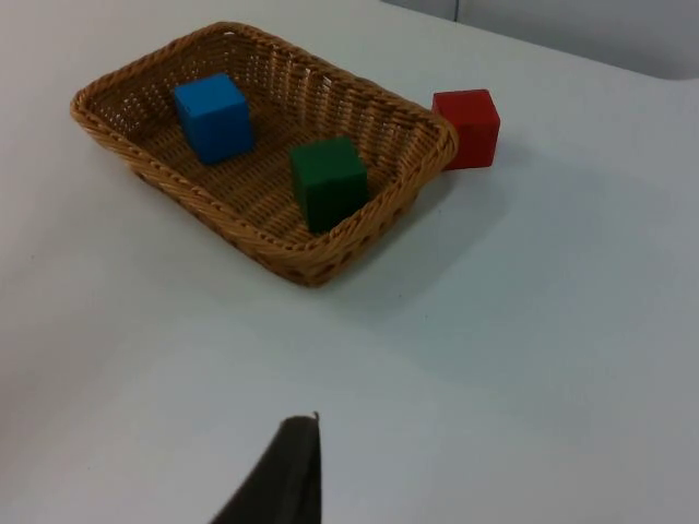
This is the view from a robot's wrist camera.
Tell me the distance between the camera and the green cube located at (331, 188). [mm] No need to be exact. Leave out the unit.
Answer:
496
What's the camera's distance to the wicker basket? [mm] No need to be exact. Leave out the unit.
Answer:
614
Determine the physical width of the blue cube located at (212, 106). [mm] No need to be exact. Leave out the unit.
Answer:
62
